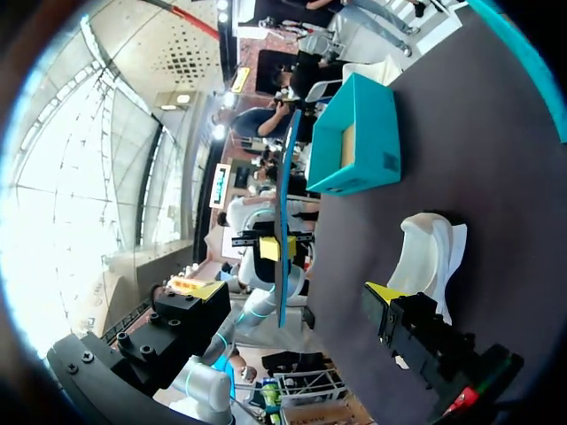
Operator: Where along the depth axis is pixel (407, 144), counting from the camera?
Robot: 37.4 cm
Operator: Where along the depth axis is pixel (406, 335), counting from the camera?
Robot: 5.5 cm
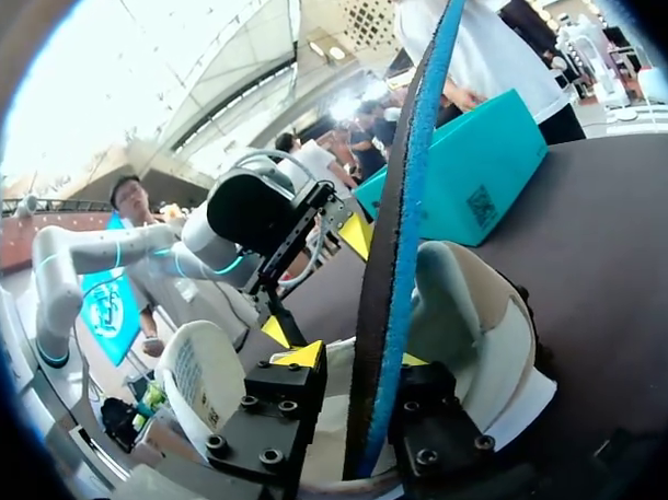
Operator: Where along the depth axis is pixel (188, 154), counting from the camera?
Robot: 498.5 cm
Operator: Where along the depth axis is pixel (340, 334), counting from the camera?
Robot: 33.7 cm
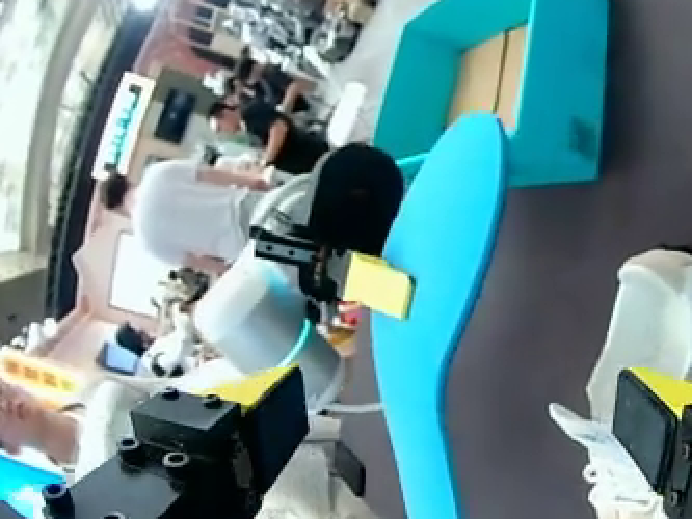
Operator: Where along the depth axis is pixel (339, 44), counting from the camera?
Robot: 429.1 cm
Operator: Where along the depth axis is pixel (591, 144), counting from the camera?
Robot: 42.9 cm
